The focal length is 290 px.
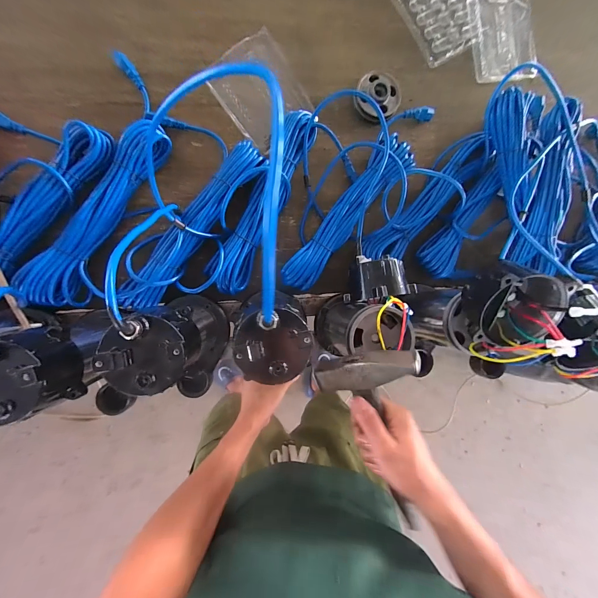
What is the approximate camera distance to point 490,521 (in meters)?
1.57

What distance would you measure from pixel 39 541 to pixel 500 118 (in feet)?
7.31

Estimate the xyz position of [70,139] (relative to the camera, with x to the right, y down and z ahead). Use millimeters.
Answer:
(-355, -249, 453)

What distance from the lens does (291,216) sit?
0.55 m

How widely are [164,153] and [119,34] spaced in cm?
25.1

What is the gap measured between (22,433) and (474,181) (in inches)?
69.81

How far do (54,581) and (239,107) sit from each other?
2.02 meters

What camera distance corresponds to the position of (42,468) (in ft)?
4.11

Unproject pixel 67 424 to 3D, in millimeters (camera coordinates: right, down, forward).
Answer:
(-1009, 547, 1269)

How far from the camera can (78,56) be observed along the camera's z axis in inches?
19.28

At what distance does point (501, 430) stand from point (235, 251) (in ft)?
5.88

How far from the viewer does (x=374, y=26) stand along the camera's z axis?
1.915 ft

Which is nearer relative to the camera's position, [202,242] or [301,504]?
[301,504]

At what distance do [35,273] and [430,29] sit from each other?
2.769 ft

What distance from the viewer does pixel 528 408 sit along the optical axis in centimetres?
155.4

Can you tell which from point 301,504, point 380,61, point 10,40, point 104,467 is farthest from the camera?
point 104,467

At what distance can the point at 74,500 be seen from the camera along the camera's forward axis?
4.246ft

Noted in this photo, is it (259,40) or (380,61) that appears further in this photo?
(380,61)

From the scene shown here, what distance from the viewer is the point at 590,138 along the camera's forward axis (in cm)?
61.4

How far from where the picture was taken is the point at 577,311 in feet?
0.94

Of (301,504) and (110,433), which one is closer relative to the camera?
(301,504)

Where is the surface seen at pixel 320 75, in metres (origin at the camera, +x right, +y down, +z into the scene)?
(0.042, -0.439, 0.570)

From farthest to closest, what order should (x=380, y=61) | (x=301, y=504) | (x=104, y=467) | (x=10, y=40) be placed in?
(x=104, y=467), (x=380, y=61), (x=10, y=40), (x=301, y=504)
